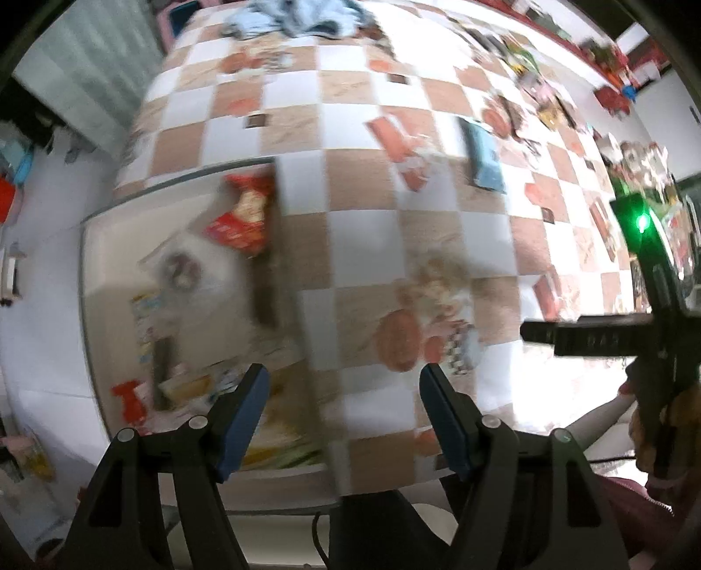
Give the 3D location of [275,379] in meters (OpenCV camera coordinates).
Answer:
(-0.055, 0.064, 0.203)

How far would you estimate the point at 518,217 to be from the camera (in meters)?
0.247

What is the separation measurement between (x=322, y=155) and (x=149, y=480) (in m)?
0.264

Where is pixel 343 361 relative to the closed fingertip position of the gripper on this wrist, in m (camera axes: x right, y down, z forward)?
(-0.001, 0.017, 0.088)

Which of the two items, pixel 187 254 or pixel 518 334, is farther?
pixel 518 334

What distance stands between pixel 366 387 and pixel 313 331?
0.214ft

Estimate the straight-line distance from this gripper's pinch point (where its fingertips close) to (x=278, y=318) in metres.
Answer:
0.092

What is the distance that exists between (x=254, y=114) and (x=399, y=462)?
15.00 inches

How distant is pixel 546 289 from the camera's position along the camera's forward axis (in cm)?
24.6

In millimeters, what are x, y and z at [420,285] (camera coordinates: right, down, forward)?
(66, -11, 230)

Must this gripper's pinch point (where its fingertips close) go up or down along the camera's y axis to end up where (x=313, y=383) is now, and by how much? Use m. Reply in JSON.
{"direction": "down", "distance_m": 0.035}

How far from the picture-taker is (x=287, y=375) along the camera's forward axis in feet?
0.671

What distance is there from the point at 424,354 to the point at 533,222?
0.671ft

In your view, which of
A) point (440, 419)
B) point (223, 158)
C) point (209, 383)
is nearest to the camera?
point (440, 419)

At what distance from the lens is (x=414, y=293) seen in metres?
0.229

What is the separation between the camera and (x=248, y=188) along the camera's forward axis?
0.650ft

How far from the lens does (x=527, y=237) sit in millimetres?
247

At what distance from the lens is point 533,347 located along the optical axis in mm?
239

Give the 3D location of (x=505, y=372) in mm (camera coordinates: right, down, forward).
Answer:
(164, 76, 234)

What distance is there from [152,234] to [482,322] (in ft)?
1.056

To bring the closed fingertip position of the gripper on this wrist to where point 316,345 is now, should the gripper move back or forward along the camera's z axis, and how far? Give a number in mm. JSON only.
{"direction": "forward", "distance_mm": 87}

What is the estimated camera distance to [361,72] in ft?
0.793

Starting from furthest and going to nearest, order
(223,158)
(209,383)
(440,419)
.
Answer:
(223,158) > (209,383) > (440,419)

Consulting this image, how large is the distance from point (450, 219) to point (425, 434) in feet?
0.672

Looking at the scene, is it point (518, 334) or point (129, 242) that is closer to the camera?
point (129, 242)

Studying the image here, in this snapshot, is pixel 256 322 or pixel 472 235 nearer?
pixel 256 322

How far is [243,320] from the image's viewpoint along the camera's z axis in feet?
0.666
